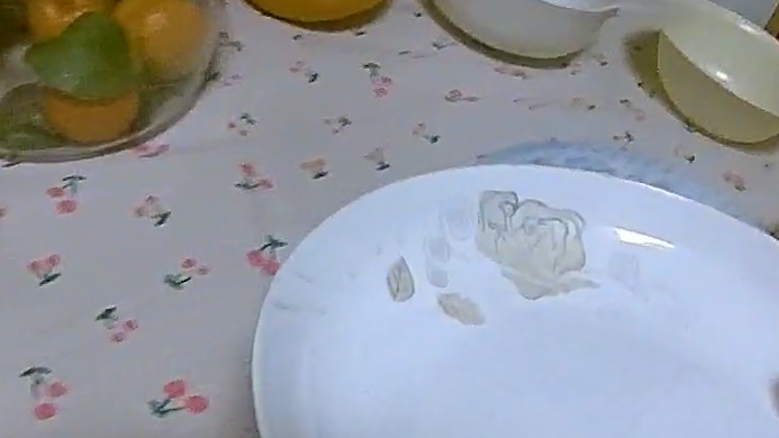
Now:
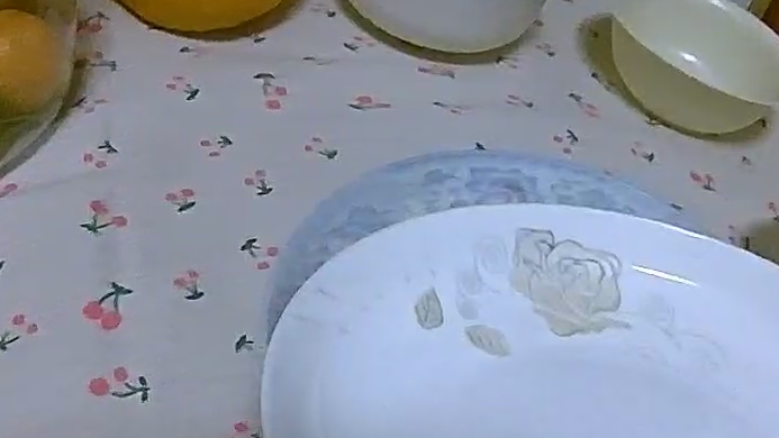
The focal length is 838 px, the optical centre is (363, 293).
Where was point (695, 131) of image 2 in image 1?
[726, 139]
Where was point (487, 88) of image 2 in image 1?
[555, 90]
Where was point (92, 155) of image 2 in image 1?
[235, 124]
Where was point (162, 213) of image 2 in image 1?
[300, 180]
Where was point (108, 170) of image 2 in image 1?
[249, 138]
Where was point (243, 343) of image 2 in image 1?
hidden
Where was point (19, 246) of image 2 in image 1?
[181, 199]
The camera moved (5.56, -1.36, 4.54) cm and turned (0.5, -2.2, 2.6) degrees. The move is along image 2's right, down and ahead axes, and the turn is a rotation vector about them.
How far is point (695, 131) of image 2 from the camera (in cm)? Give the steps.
In image 1: (726, 139)
Lens distortion: too large to triangulate
Depth ≈ 39.8 cm
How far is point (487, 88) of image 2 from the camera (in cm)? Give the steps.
In image 1: (555, 90)
Lens distortion: too large to triangulate
Depth ≈ 37.8 cm
